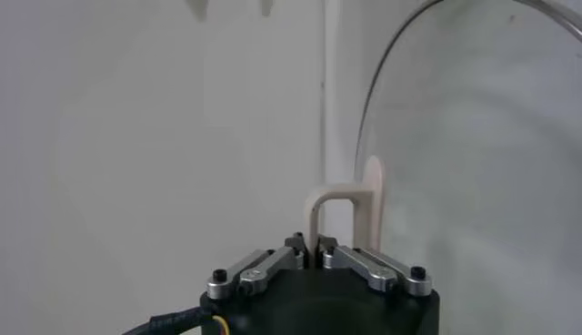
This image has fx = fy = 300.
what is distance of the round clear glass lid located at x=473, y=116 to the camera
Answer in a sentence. Looking through the camera, the round clear glass lid located at x=473, y=116 is about 201 millimeters away.
